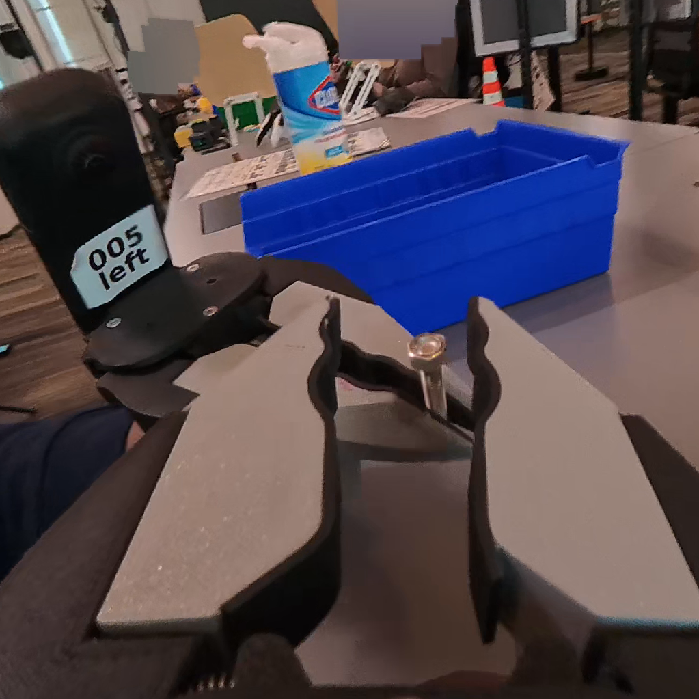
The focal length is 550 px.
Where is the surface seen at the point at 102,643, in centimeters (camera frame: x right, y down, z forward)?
(-2.7, 3.2, 6.4)

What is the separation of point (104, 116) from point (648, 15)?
1.151 m

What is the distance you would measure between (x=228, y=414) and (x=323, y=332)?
0.031 m

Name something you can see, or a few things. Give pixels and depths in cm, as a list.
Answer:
- blue bin (432,223): 37.4 cm
- wipes canister (311,102): 77.8 cm

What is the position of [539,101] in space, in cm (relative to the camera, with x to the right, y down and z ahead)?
(145.2, -187.0, 402.5)

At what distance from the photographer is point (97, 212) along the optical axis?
0.209 meters

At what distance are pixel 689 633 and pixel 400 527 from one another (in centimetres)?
22.2

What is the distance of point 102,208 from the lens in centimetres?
21.0

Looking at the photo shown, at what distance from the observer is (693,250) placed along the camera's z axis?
1.415ft

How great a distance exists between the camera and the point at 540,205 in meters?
0.387

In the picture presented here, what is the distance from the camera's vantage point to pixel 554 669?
2.18 inches

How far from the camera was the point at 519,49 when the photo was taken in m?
1.263

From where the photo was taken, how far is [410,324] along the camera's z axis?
1.374 feet

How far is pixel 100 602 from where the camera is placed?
0.068 metres
